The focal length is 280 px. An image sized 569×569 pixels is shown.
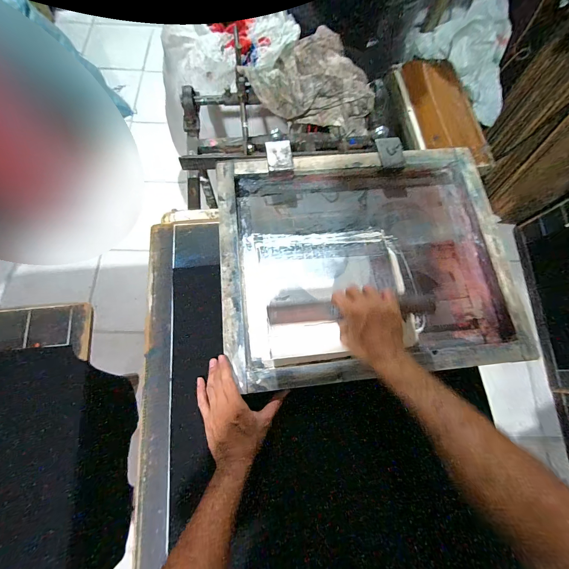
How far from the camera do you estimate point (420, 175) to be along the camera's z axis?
0.626 meters

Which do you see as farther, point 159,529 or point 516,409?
point 516,409

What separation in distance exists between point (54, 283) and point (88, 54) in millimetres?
1423

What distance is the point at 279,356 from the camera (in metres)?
0.520

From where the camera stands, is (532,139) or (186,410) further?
(532,139)

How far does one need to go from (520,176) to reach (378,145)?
1126 millimetres

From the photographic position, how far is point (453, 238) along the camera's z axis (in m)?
0.612

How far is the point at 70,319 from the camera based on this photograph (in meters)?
0.710

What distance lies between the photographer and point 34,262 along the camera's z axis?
1399 mm

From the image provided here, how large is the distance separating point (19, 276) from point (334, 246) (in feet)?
5.200

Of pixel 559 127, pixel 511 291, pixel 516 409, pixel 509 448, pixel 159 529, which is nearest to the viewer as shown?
pixel 509 448

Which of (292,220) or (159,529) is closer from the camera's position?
(159,529)

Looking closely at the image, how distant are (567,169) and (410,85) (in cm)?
75.5

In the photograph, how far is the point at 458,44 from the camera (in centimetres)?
108.4

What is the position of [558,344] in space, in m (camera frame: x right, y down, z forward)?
(1.190, 0.261, 1.217)

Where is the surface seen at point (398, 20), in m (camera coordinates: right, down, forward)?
(0.396, -0.918, 0.975)

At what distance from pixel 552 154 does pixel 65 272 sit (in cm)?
223.6

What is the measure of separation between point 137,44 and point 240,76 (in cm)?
172.0

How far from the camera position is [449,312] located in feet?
1.841

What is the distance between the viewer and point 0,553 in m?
0.634

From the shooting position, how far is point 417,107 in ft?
3.106

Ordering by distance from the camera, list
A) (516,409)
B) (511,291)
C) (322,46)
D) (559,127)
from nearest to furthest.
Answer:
(511,291), (322,46), (559,127), (516,409)

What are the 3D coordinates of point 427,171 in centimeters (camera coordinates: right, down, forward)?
(32.2, -25.3, 63.0)
